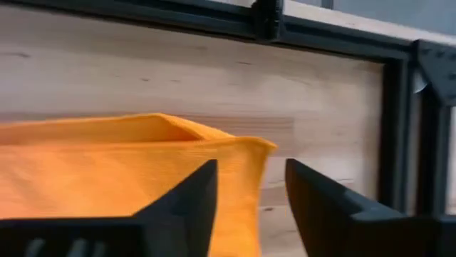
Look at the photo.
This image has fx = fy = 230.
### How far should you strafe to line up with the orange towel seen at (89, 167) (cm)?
Left by 11.5 cm

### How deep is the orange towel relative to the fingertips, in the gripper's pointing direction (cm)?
Roughly 5.1 cm

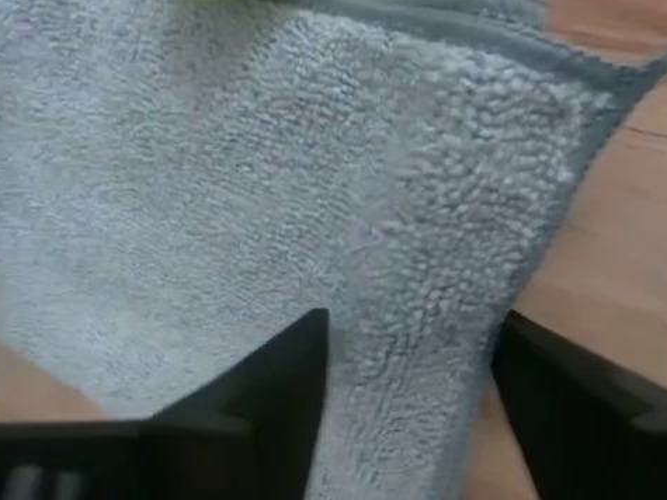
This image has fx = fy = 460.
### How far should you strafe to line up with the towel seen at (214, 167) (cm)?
Left by 5.1 cm

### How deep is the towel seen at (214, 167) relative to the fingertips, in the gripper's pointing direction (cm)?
Roughly 1.9 cm

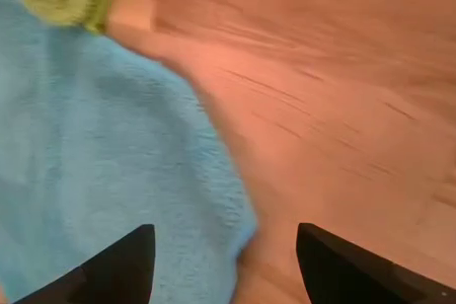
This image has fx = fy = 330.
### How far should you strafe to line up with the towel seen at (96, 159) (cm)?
Left by 7.0 cm

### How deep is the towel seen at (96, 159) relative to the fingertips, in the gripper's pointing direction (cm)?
Roughly 8.6 cm

